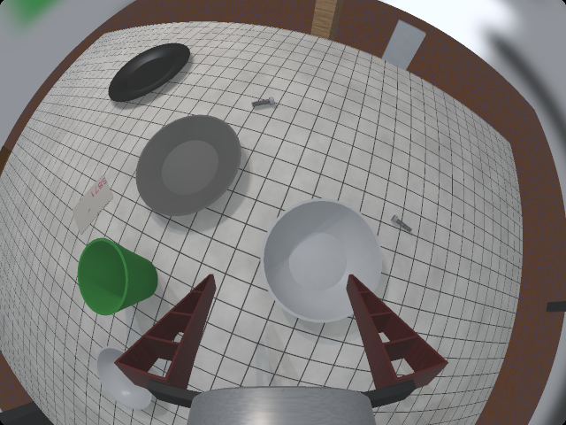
Relative to the claw's center line in the wrist camera, how far up or down is the card at [92, 204]?
That's 34 mm up, gripper frame.
With 78 mm more along my pointing direction, would I still be short of the card at [92, 204]?
yes
Which way and how far, horizontally and vertically, to line the fingers up with the cup at [110, 277]?
Needs 198 mm left and 29 mm down to point at the cup at [110, 277].
what in-plane offset gets the end effector aligned with the plate at [187, 165] in the wrist cam view
Adjust 121 mm left and 73 mm up.
In end-effector terms, how much left/right and up/down until the tool tip points at the bowl at [119, 381]?
Move 218 mm left and 162 mm down to align with the bowl at [119, 381].
Sideways and up-down adjustment to point the claw at the bolt at [263, 102]?
25 mm left and 154 mm up in the gripper frame.
